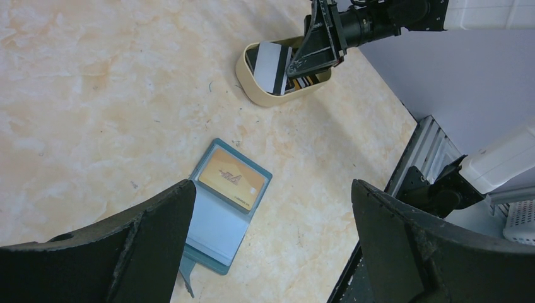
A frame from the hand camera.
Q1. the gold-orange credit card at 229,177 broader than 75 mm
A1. no

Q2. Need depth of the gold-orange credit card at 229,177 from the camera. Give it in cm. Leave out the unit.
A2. 38.4

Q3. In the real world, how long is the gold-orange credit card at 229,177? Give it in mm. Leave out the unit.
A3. 86

